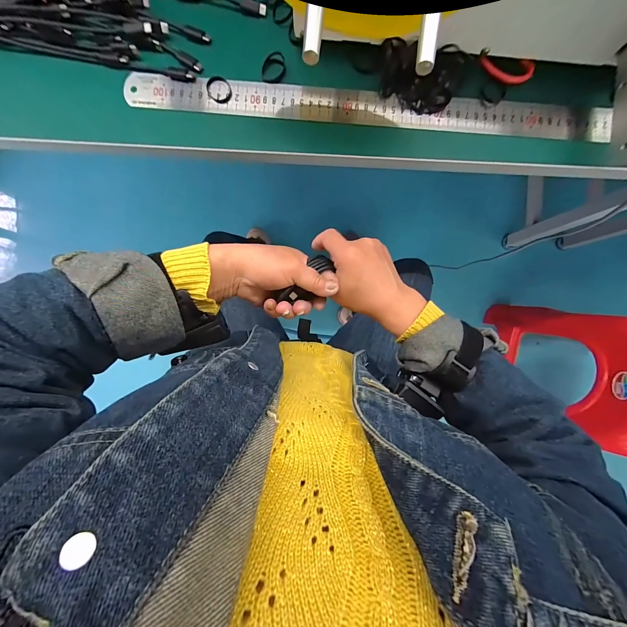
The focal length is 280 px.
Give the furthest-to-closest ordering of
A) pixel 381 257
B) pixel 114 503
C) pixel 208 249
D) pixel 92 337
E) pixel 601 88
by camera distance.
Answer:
1. pixel 601 88
2. pixel 381 257
3. pixel 208 249
4. pixel 92 337
5. pixel 114 503

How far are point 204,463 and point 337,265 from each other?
0.21 m

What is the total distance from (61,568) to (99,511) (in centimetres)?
1.3

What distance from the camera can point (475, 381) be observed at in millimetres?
257

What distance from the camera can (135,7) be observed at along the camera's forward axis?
285mm

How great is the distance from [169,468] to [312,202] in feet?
3.58

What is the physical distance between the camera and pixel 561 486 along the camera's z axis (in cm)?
19.4

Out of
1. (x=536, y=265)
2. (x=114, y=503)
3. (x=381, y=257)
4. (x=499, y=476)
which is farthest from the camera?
(x=536, y=265)

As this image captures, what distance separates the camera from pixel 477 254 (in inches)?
43.21

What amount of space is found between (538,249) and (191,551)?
133.7cm

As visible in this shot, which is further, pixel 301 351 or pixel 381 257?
pixel 301 351

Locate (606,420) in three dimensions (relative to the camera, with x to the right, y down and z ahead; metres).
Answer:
(0.681, 0.249, 0.639)

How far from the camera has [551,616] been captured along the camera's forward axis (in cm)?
10.2

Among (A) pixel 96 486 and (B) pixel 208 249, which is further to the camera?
(B) pixel 208 249

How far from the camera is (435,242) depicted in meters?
1.11

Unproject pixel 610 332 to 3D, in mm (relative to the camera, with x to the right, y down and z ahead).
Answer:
(741, 48, 687)

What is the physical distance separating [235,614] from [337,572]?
1.67 inches

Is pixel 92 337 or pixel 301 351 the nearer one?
pixel 92 337

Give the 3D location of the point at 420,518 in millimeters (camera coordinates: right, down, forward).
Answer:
(44, 85, 114)

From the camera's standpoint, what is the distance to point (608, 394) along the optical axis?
0.62 meters

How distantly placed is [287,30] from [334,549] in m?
0.45

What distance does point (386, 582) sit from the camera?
0.375 feet

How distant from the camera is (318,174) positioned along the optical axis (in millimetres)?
1014
